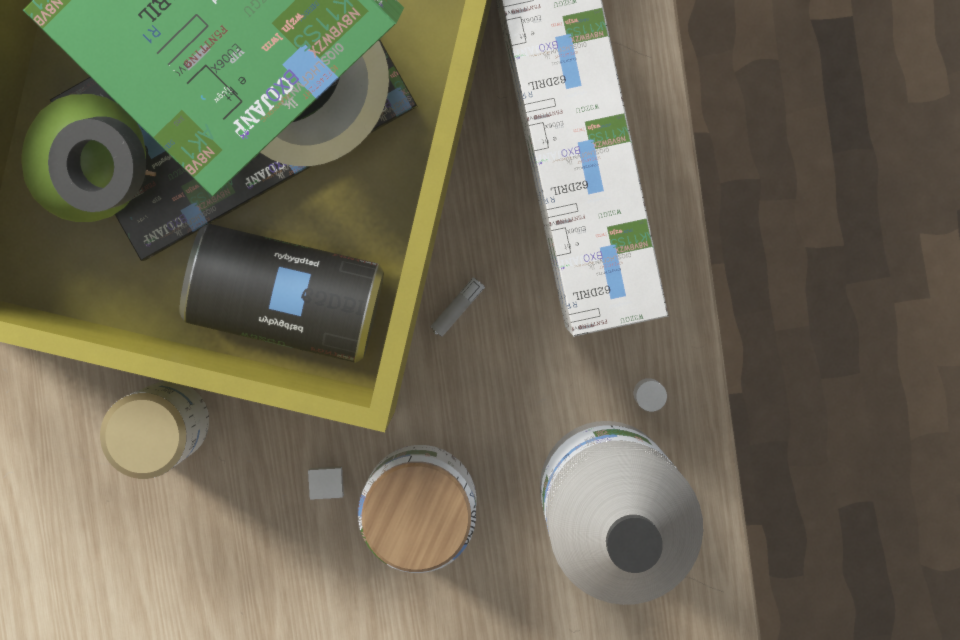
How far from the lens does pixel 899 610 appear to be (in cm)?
242.2

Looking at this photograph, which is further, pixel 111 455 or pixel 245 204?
pixel 245 204

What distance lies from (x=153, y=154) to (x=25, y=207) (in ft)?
0.32

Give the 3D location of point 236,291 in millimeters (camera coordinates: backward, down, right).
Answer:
(-1558, -18, -155)

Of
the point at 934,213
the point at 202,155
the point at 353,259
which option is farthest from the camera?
the point at 934,213

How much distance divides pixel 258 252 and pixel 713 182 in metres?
0.92

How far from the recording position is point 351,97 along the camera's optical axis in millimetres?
1567

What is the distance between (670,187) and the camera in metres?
1.62

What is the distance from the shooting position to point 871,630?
242.2 cm

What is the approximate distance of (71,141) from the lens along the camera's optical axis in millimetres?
1493

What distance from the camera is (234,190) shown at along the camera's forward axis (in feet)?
5.25

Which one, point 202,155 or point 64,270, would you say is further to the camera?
point 64,270

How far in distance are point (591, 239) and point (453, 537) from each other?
0.687ft

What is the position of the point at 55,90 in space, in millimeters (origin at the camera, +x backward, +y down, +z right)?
(-1619, -152, -281)

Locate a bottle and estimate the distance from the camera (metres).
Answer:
(619, 514), 1.343 metres

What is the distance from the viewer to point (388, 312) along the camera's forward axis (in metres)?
1.62

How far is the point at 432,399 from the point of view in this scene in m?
1.63

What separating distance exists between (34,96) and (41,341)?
9.07 inches
